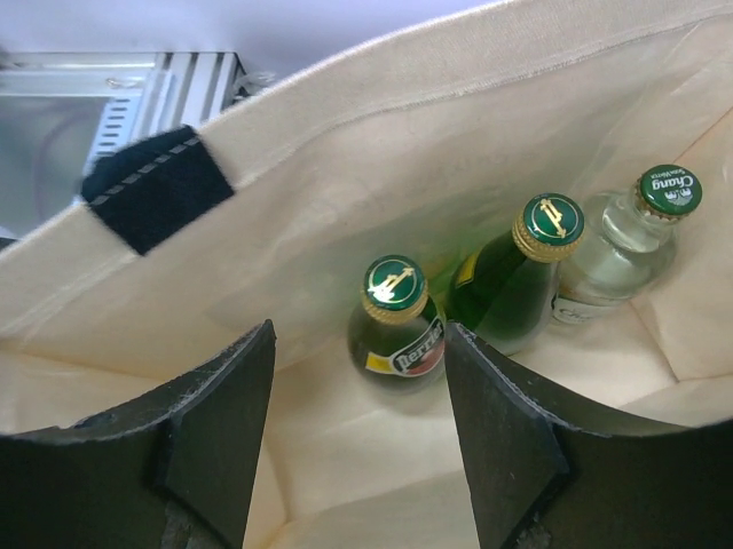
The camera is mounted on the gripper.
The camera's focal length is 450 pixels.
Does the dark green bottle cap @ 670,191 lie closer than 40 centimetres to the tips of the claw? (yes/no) Yes
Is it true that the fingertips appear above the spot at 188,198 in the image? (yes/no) No
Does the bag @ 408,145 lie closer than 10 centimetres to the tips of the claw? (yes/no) Yes
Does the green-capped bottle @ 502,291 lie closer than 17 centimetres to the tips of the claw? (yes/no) Yes
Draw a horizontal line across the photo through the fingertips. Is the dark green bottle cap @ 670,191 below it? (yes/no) No
